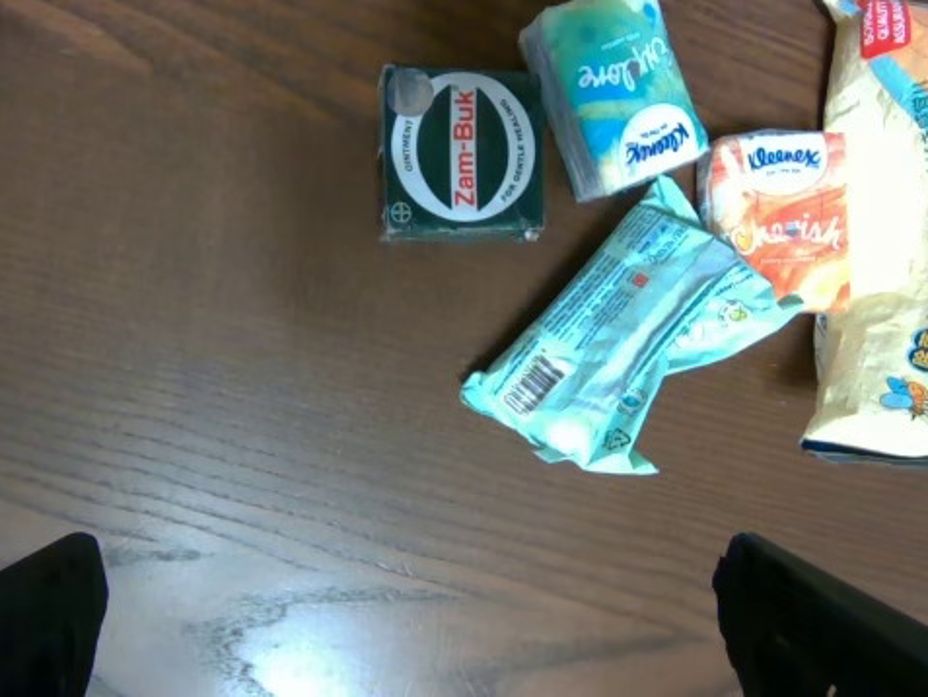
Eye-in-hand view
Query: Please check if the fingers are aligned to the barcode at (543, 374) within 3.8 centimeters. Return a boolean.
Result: False
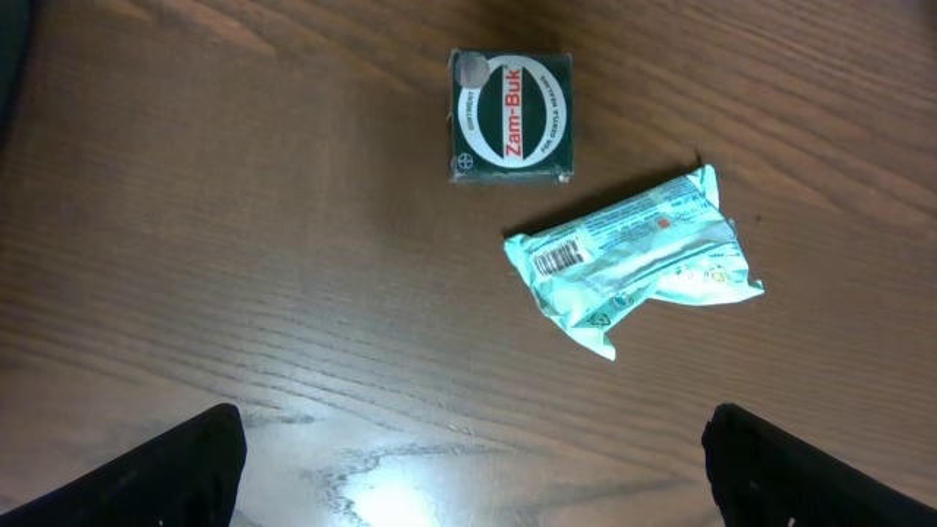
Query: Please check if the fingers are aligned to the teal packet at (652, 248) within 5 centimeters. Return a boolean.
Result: False
